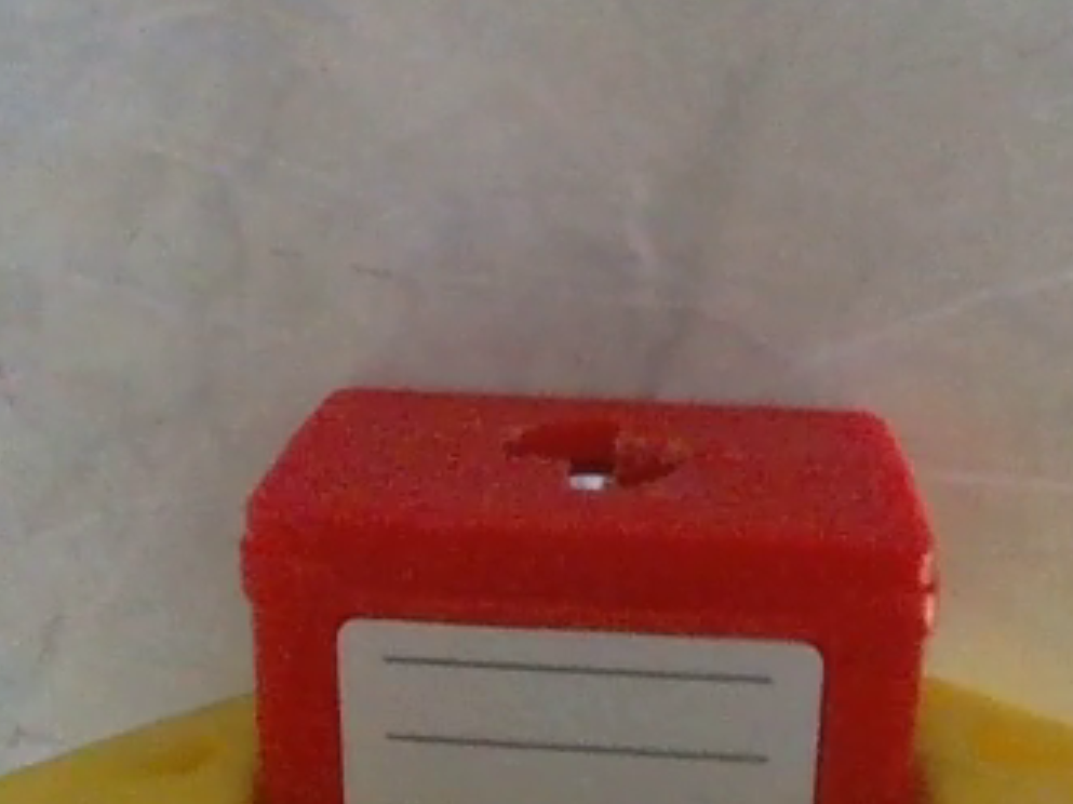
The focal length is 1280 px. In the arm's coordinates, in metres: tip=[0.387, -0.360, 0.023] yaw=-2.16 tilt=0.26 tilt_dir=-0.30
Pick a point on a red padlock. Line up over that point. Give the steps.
Red padlock: pixel (588, 688)
Going straight down, the gripper lands at: (582, 755)
Offset right in the picture ≈ 0.002 m
Offset up in the picture ≈ 0.017 m
Picture right, in the arm's axes = (cos(yaw), sin(yaw)) = (cos(-2.16), sin(-2.16)) = (-0.556, -0.831)
Picture up, in the arm's axes = (-sin(yaw), cos(yaw)) = (0.831, -0.556)
Move = offset right * picture right + offset up * picture up = 0.002 * (-0.556, -0.831) + 0.017 * (0.831, -0.556) = (0.013, -0.011) m
Target = tip + move = (0.387, -0.360) + (0.013, -0.011) = (0.400, -0.371) m
Length of the move = sqrt(0.013^2 + (-0.011)^2) = 0.017 m
Lined up before the move (within 0.02 m)? 0.017 < 0.02, so yes
